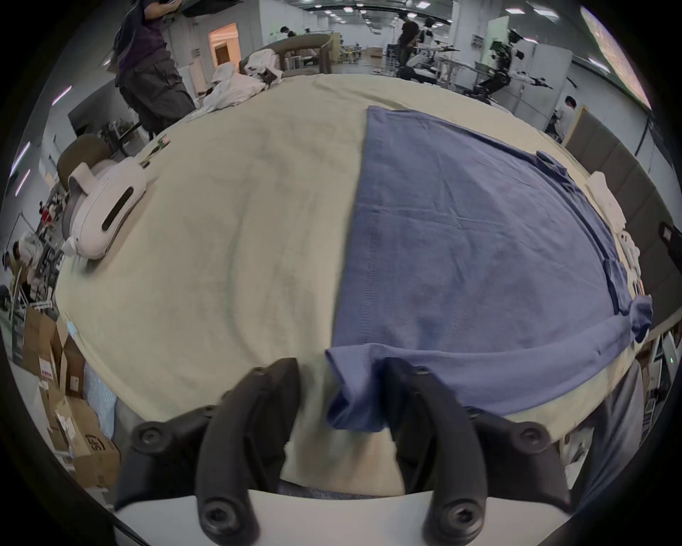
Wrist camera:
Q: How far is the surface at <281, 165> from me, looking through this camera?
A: 195 mm
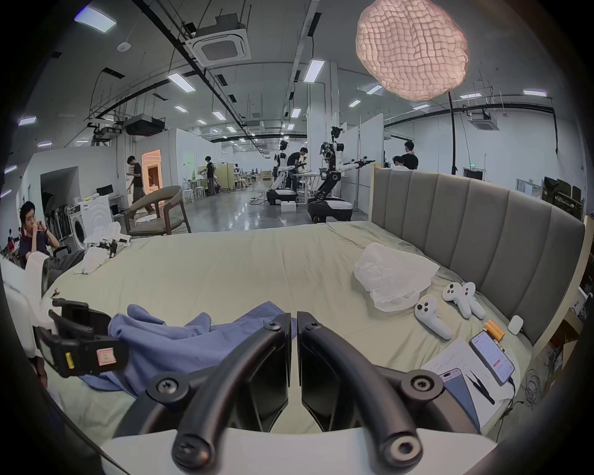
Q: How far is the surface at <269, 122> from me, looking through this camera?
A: 6993 mm
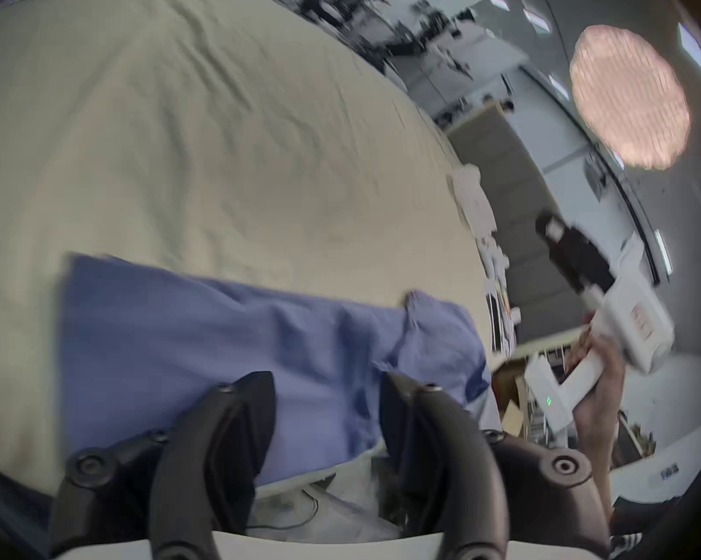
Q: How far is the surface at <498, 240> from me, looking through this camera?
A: 947 mm
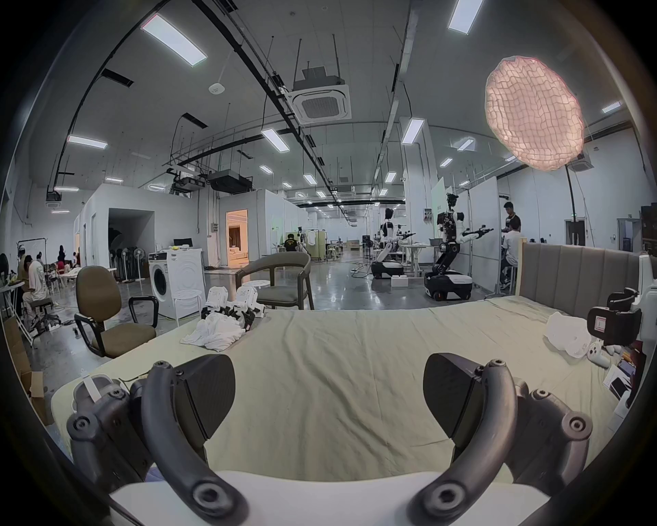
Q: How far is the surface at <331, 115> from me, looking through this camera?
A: 2987 mm
